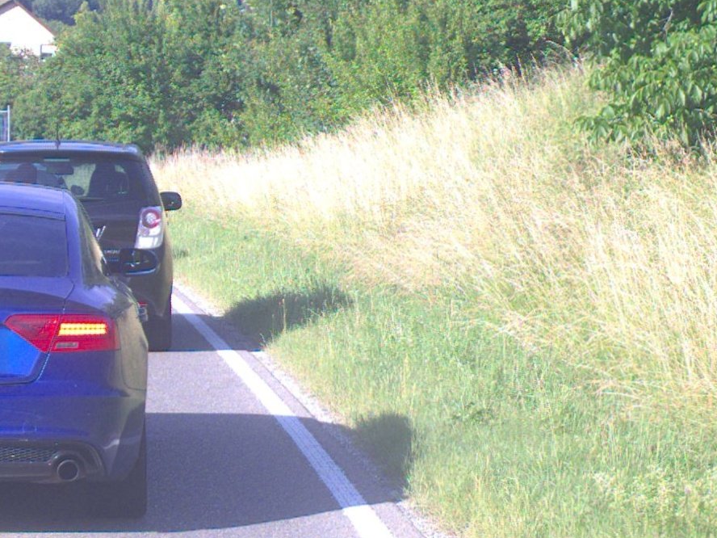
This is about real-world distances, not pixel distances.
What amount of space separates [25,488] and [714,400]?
531cm

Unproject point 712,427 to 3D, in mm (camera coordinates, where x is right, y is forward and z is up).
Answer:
(1746, 13770, -778)

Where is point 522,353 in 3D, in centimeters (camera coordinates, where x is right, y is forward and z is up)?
(103, 1746, -52)

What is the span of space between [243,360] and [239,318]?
17.3ft

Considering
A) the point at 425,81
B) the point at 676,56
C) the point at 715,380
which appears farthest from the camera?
the point at 425,81

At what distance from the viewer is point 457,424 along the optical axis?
14.2 meters

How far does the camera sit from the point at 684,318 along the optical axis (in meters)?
17.1

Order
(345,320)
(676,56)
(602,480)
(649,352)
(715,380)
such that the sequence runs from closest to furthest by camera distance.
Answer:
(602,480), (715,380), (649,352), (345,320), (676,56)

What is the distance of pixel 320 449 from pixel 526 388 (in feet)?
4.88

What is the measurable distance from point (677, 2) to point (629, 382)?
1300 centimetres

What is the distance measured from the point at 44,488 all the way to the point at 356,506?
1.95 meters

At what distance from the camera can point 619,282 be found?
19.1 meters

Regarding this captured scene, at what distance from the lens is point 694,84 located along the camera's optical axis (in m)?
28.7

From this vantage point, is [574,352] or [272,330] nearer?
[574,352]

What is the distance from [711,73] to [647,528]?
18.9 metres

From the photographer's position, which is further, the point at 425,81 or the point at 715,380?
the point at 425,81

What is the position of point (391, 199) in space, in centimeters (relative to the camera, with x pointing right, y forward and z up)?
(35, 2944, 73)

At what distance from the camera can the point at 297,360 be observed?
2054 centimetres

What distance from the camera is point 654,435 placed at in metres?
13.4

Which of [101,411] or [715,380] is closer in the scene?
[101,411]

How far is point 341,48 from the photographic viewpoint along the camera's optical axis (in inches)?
2250

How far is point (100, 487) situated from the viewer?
10.7m

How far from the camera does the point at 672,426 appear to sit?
1335cm
